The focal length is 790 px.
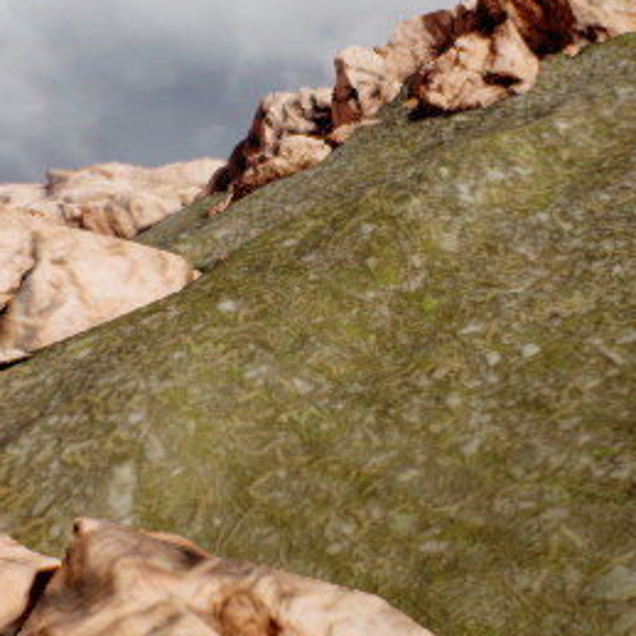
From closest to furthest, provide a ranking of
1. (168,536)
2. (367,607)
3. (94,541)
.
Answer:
(367,607)
(94,541)
(168,536)

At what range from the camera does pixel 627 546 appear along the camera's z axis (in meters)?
19.0

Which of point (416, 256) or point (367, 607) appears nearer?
point (367, 607)

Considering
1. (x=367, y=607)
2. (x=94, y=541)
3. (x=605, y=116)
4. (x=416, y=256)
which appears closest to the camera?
(x=367, y=607)

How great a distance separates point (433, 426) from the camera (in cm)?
2859

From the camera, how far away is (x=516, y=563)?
19.9 m

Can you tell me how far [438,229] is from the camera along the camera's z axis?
4249 cm

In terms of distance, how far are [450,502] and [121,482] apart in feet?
36.5

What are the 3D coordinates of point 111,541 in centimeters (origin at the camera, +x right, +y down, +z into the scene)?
(-529, 575, 2067)

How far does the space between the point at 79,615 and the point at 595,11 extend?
245 ft

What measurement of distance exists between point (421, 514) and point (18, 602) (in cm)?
1162

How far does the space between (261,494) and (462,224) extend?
2220 cm

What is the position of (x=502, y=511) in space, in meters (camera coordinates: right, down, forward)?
(5.32, 5.54, 22.51)

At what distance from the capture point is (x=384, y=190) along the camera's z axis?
1834 inches

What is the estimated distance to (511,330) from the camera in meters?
33.7

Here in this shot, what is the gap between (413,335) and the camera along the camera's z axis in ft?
116

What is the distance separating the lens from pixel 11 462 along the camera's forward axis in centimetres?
2928

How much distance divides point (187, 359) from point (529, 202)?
2275 cm

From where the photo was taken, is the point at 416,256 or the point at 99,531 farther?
the point at 416,256

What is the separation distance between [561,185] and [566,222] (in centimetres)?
516

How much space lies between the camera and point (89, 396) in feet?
105

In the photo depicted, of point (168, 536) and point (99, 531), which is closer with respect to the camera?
point (99, 531)

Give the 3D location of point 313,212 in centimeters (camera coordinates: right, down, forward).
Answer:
(-23, -656, 4833)
